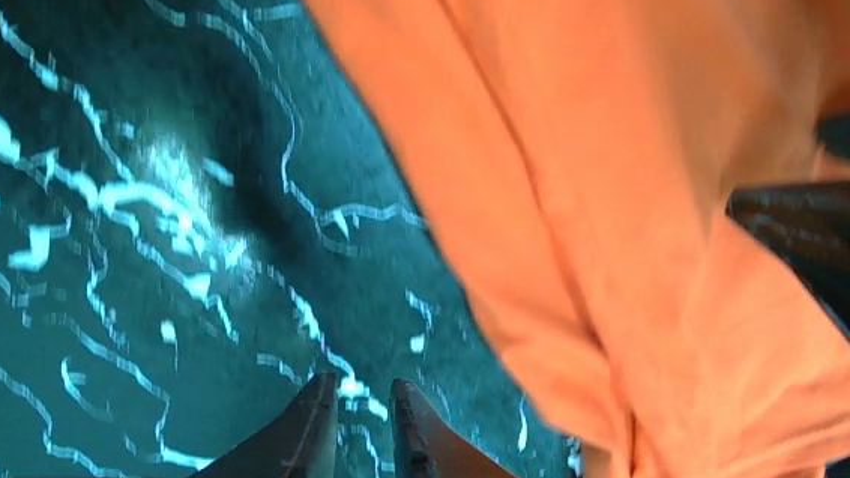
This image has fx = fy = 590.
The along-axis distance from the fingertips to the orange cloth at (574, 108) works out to 3 in.
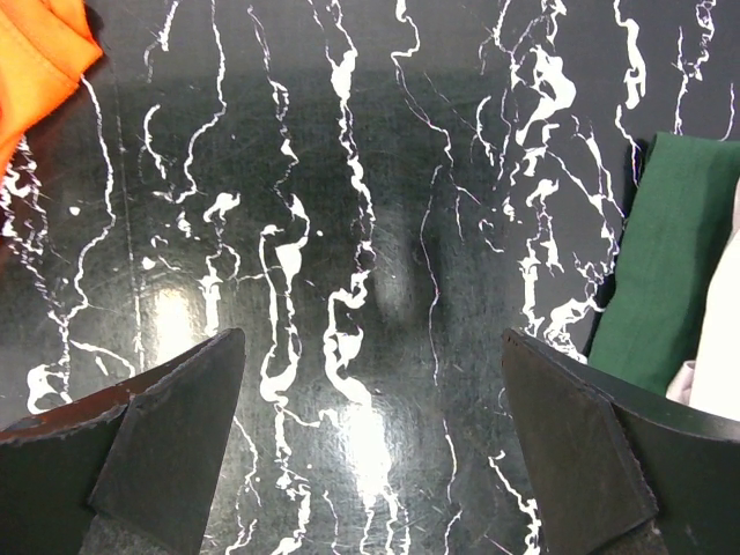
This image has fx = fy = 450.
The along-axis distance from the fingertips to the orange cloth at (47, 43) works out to 6 in.
